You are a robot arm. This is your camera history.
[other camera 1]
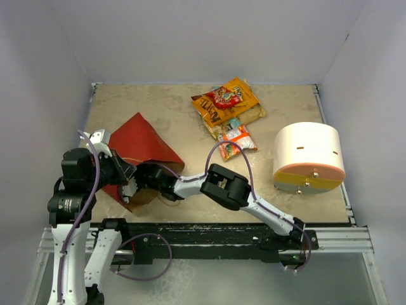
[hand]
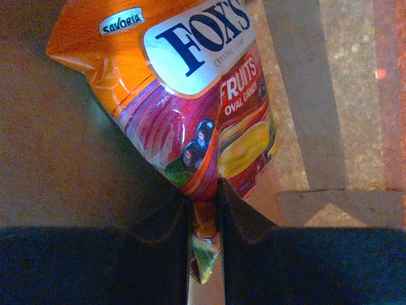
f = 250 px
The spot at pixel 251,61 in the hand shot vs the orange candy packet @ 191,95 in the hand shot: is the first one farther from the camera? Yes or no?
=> Yes.
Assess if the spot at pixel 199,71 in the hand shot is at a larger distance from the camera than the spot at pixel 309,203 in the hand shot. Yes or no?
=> No.
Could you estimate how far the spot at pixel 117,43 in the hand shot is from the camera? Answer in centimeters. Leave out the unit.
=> 9.0
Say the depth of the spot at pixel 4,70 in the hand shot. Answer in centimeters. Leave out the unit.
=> 7.3
